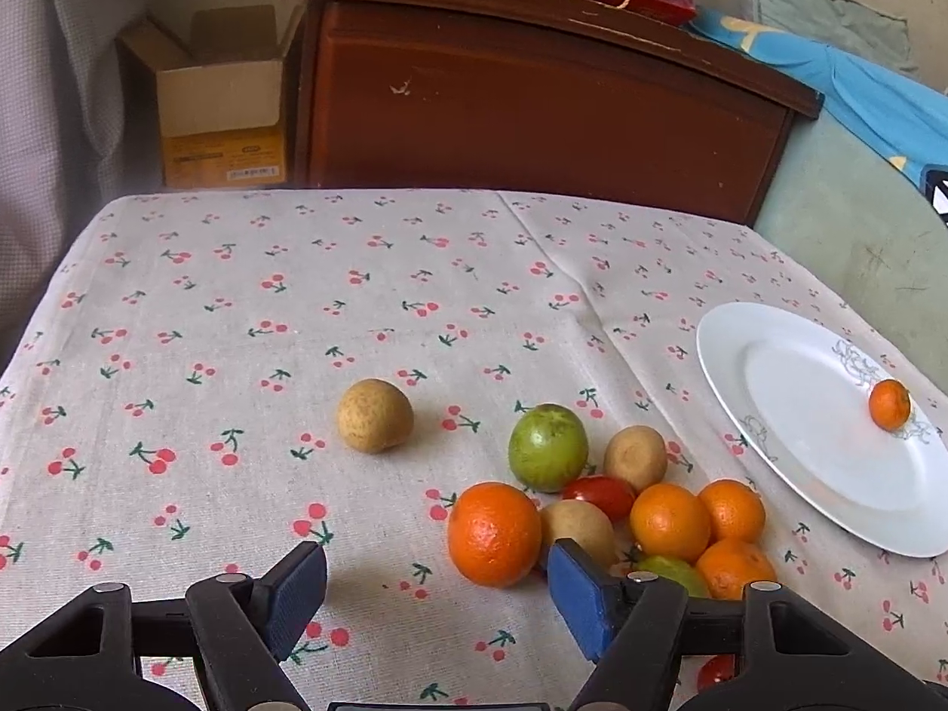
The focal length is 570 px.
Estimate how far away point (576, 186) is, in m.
0.439
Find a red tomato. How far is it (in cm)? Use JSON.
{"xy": [609, 494], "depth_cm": 19.0}
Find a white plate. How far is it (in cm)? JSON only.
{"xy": [793, 386], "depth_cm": 28.4}
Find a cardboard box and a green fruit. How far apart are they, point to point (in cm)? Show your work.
Cardboard box: at (219, 87), depth ~ 42.7 cm
Green fruit: at (546, 451), depth ~ 19.2 cm
Difference in the image plane ~ 39.7 cm
Depth difference = 42.7 - 19.2 = 23.5 cm
Distance = sqrt(difference in the image plane**2 + depth difference**2) = sqrt(39.7**2 + 23.5**2) = 46.1 cm
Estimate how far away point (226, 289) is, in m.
0.267
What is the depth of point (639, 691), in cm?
6.5
